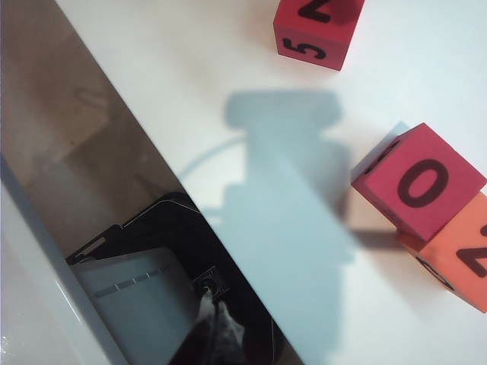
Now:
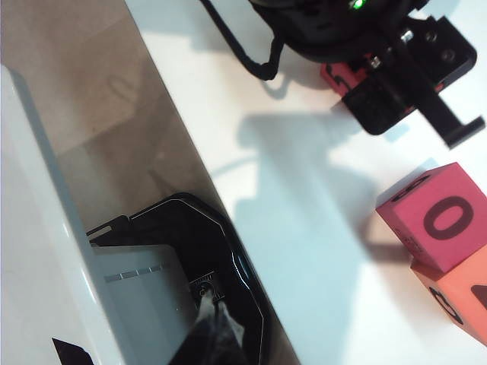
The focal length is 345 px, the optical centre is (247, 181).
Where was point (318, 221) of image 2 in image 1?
[295, 206]
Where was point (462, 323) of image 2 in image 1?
[453, 289]
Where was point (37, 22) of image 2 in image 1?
out of view
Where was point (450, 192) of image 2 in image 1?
[421, 156]
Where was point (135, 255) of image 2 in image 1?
[129, 264]
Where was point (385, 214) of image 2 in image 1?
[361, 187]
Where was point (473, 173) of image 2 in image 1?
[447, 131]
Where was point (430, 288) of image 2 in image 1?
[418, 258]
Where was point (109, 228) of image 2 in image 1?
[104, 239]
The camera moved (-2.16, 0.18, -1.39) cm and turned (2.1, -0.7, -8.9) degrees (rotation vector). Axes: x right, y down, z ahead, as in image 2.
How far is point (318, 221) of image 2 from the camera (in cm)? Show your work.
Same point in image 1: (295, 206)
Lens distortion: small
Without the rotation = (295, 206) rotated by (-2.1, 0.7, 8.9) degrees = (294, 226)
Shift in x = 294 - 318 = -24 px
Pixels from centre = 294 - 247 = 47 px
Depth = (focal length × move right - pixels from centre × move ahead) / shift = (345 × (-2.16) - 47 × (-1.39)) / (-24) = (-745.2 - (-65.33)) / (-24) = -679.87 / (-24) = 28.3 cm
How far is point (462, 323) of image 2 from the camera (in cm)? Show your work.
Same point in image 1: (453, 289)
Lens distortion: small
Without the rotation = (453, 289) rotated by (-2.1, 0.7, 8.9) degrees = (441, 336)
Shift in x = 441 - 462 = -21 px
Pixels from centre = 441 - 247 = 194 px
Depth = (focal length × move right - pixels from centre × move ahead) / shift = (345 × (-2.16) - 194 × (-1.39)) / (-21) = (-745.2 - (-269.66)) / (-21) = -475.54 / (-21) = 22.6 cm
